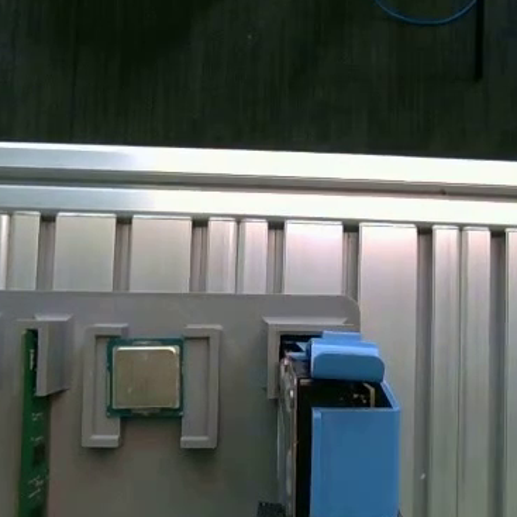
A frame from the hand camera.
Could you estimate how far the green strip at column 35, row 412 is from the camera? 258 mm, roughly.
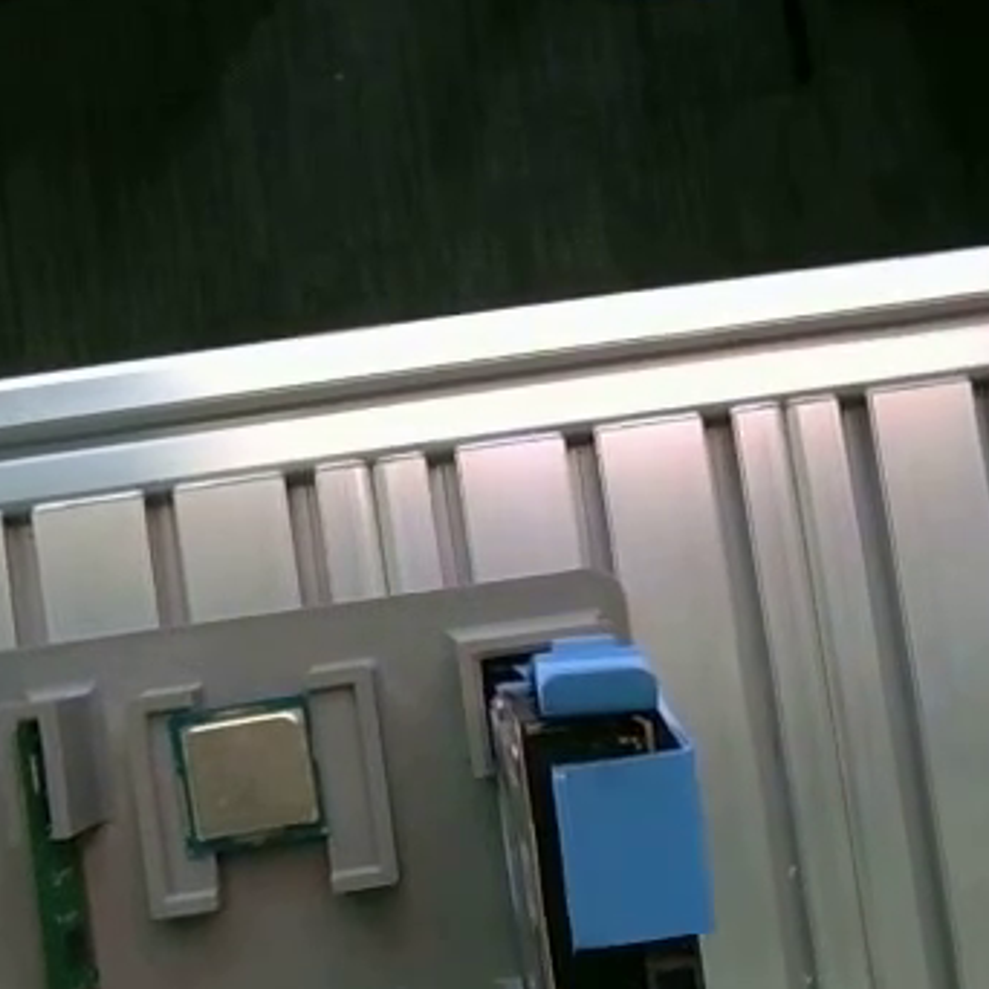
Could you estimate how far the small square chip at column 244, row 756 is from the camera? 294 mm, roughly.
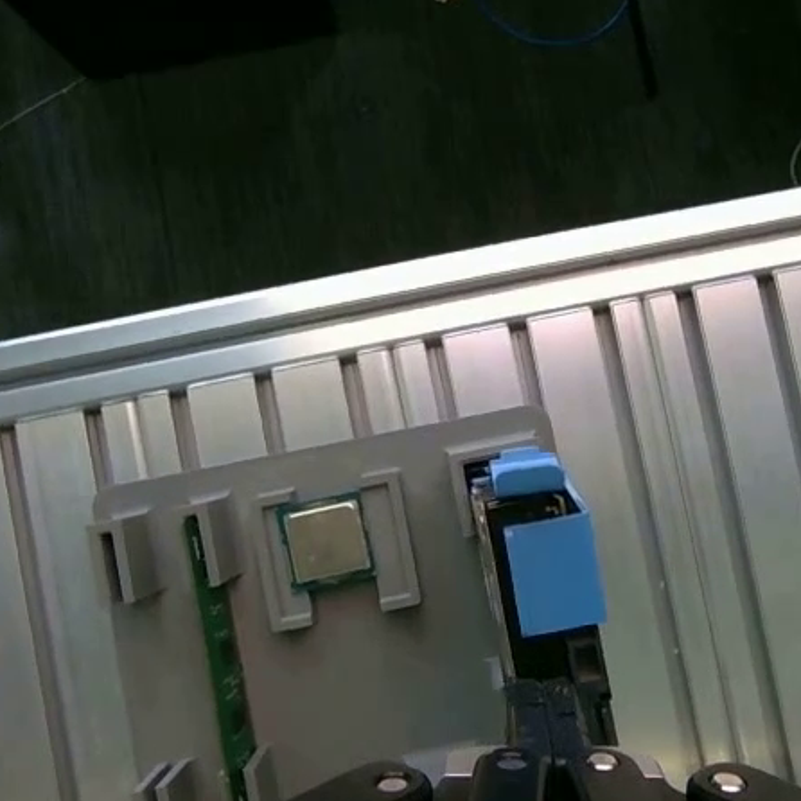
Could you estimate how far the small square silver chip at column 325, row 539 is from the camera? 300 mm, roughly.
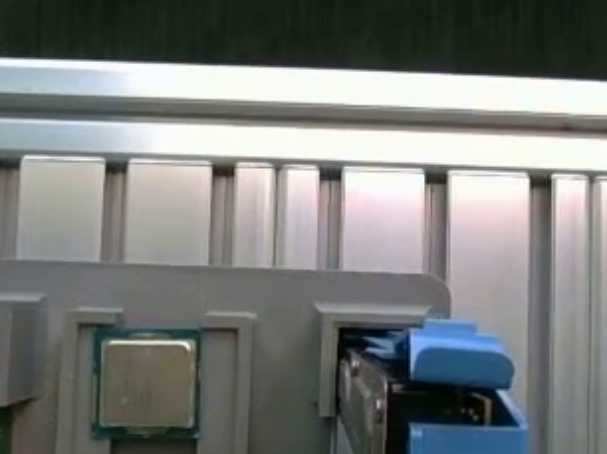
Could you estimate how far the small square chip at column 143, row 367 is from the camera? 265 mm, roughly.
